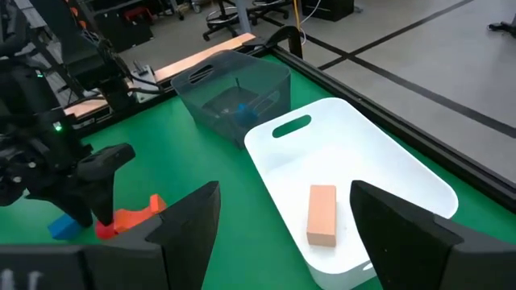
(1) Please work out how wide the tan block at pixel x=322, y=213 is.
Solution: 0.03 m
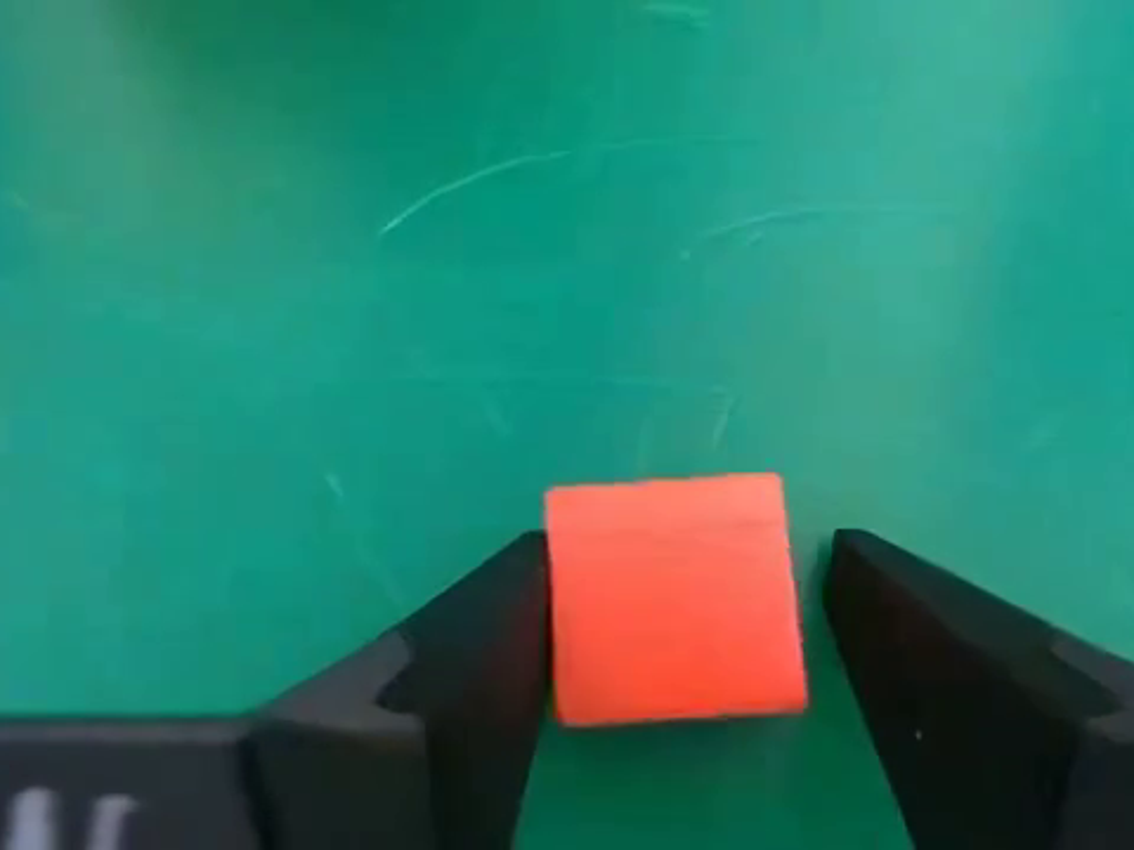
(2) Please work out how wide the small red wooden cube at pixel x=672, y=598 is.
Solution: 0.03 m
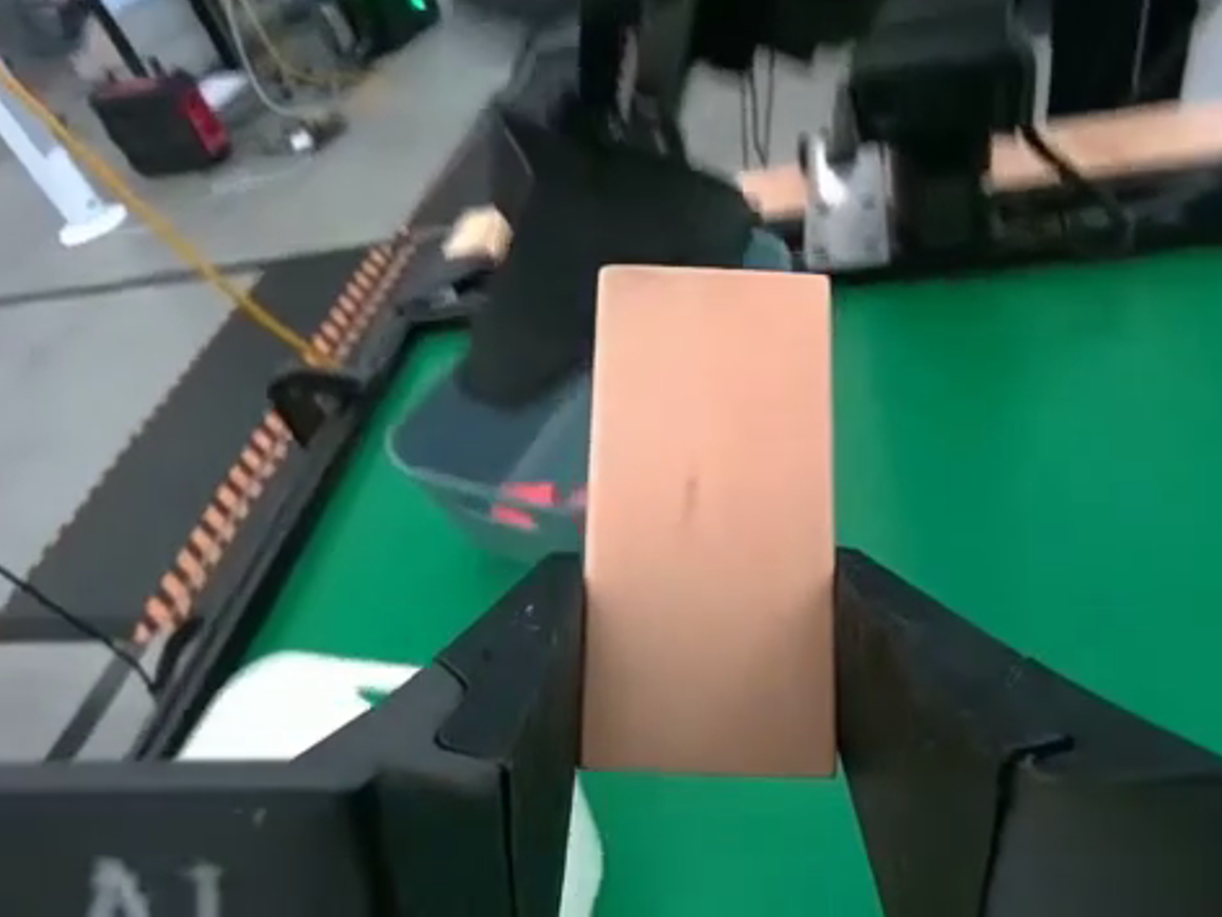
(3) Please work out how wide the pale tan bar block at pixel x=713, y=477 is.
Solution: 0.03 m
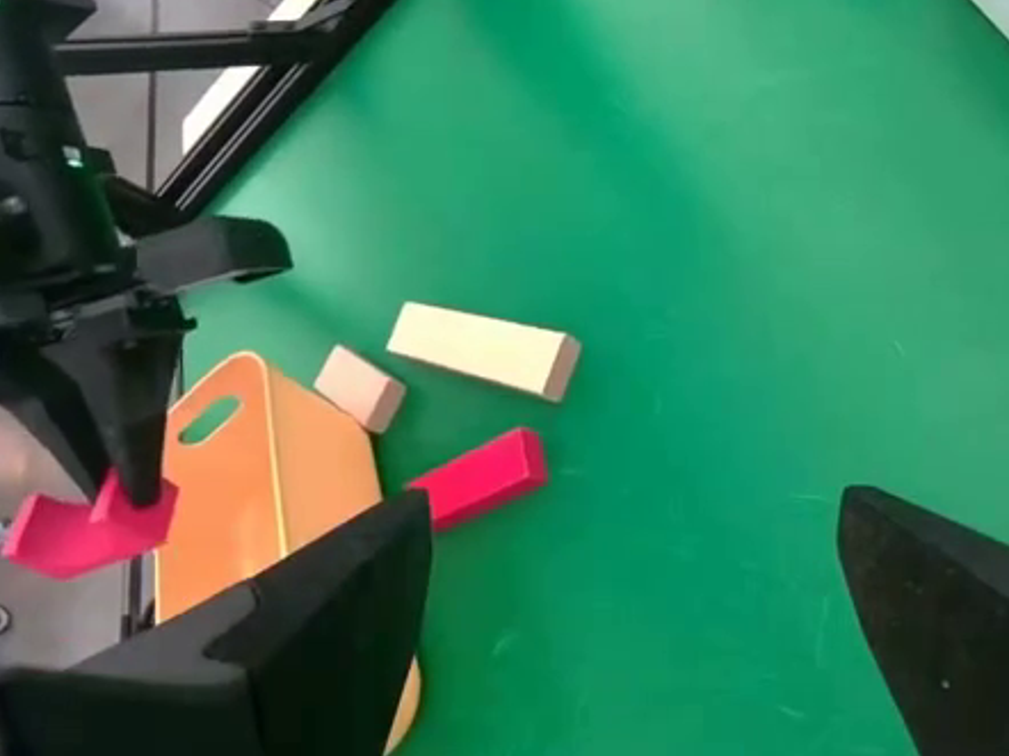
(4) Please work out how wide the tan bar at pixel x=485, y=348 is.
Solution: 0.03 m
